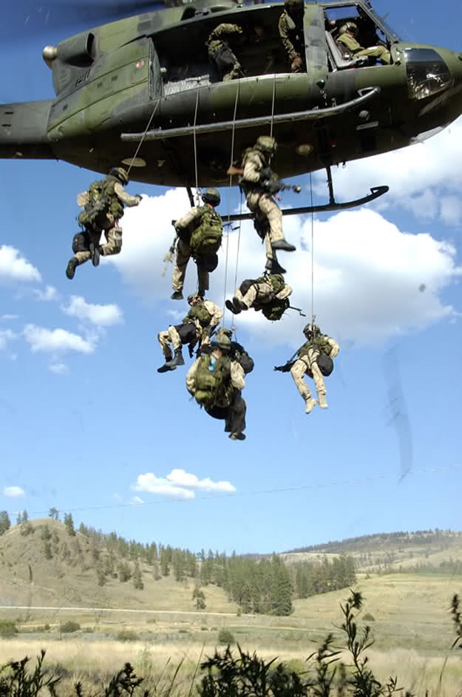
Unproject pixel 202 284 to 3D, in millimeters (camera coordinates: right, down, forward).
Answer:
(-395, -905, 9391)

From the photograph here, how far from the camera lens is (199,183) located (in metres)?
9.59

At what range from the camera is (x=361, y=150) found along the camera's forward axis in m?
8.87

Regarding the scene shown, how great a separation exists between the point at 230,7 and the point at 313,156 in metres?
2.24

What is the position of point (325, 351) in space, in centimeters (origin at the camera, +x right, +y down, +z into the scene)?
(131, 4, 927)

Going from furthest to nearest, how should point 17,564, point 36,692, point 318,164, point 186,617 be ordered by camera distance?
point 17,564, point 186,617, point 318,164, point 36,692

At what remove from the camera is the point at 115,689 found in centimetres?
334

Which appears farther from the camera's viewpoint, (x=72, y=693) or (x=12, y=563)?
(x=12, y=563)

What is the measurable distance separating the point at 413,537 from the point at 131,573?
21.7 m

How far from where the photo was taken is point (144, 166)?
9531mm

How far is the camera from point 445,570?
8.06 m

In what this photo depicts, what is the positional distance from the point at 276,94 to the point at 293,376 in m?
3.67

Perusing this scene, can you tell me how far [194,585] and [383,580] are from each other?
442 inches

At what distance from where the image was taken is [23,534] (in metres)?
36.2

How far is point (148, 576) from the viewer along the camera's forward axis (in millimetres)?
28219

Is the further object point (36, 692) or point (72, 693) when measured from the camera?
point (72, 693)

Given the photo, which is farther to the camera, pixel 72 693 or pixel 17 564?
pixel 17 564

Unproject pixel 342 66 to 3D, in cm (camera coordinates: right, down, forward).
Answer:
(136, -344, 816)

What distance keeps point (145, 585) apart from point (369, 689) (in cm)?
2598

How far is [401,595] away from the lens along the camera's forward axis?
567 inches

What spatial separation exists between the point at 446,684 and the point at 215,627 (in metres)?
16.3

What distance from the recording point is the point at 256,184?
26.9 ft

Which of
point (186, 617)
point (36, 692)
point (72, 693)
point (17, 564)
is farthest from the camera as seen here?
point (17, 564)
